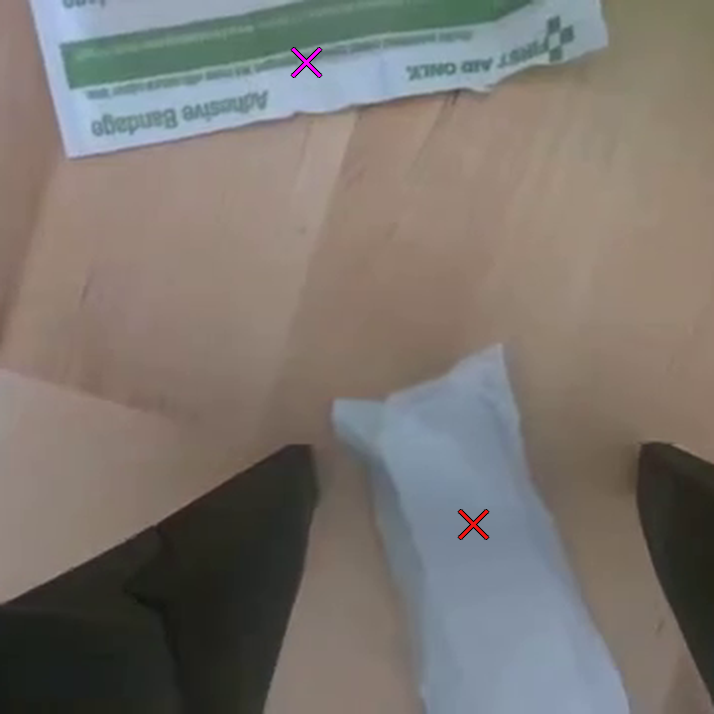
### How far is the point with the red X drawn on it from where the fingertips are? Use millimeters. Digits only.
10

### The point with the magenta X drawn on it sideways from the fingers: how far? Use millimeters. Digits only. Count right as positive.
-29

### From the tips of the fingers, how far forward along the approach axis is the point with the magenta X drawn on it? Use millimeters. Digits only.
18

